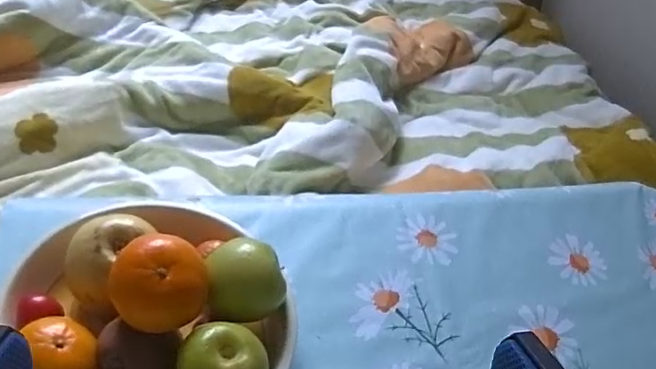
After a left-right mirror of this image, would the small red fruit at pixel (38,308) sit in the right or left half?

right

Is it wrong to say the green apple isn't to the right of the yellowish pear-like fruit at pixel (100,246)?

yes

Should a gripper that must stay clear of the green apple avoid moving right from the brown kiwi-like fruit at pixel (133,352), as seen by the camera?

yes

